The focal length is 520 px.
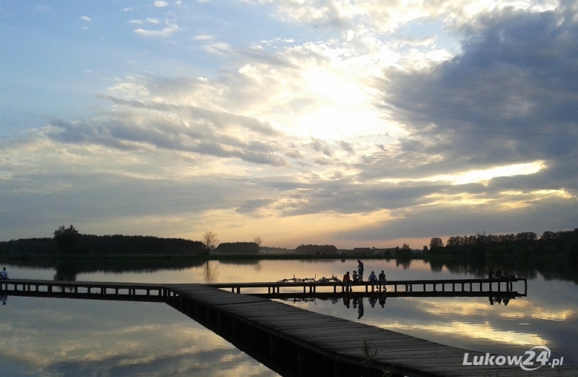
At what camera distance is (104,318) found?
22.2m

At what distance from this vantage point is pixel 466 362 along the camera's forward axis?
338 inches

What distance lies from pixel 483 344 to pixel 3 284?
36940 millimetres

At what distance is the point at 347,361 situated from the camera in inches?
389

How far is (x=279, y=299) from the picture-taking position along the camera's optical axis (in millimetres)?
30547

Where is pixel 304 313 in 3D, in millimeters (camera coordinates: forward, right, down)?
(16391, 491, 3954)

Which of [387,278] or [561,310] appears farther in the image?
[387,278]

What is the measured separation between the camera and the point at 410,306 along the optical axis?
2642 centimetres

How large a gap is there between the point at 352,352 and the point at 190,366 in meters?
5.34

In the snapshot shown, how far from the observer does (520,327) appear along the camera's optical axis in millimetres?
19609

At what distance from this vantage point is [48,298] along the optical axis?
98.5ft

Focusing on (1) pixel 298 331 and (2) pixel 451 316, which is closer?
(1) pixel 298 331

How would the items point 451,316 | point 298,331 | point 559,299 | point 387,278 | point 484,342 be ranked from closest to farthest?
point 298,331, point 484,342, point 451,316, point 559,299, point 387,278

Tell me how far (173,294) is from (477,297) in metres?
18.5

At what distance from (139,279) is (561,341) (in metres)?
34.7

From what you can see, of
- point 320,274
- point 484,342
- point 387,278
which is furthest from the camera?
point 320,274

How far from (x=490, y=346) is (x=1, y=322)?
1824 centimetres

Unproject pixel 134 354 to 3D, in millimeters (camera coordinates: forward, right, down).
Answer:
(14797, -4406, 4746)

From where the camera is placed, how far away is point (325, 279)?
34594 mm

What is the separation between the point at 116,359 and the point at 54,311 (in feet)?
39.2

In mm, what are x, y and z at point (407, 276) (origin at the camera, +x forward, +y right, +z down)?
(52031, 11937, 8853)

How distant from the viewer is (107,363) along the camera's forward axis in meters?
13.7

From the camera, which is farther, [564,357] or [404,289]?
[404,289]
